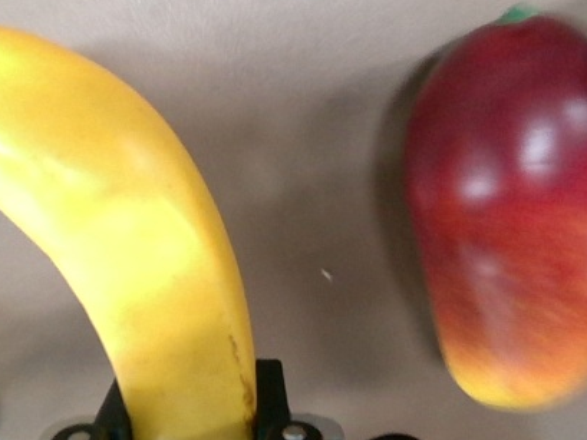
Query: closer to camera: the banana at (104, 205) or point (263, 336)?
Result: That's the banana at (104, 205).
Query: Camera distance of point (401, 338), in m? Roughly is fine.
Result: Point (401, 338) sits about 0.22 m away.
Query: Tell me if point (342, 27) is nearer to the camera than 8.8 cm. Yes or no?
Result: no
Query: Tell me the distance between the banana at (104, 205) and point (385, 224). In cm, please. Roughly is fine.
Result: It comes to 12 cm.
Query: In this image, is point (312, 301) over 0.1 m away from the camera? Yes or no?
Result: yes
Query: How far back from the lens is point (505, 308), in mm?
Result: Looks like 161 mm.
